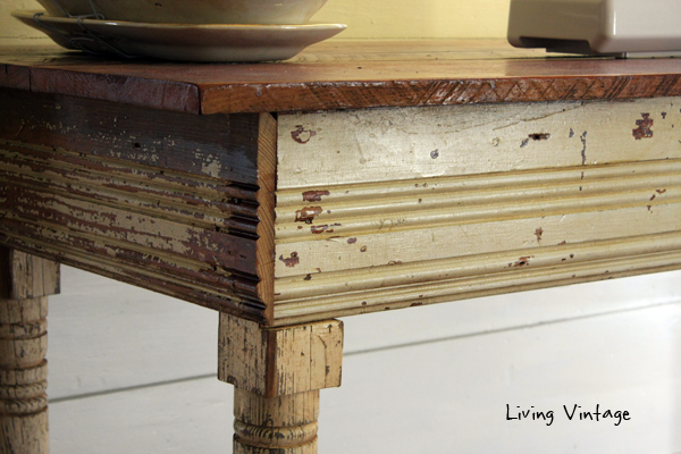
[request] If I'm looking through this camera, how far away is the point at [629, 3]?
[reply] The point at [629, 3] sits about 143.8 centimeters away.
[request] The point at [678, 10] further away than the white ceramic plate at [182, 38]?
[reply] yes
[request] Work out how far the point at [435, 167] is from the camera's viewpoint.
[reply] That's 116.5 centimeters.
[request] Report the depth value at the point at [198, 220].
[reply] It's roughly 113.9 centimeters from the lens.
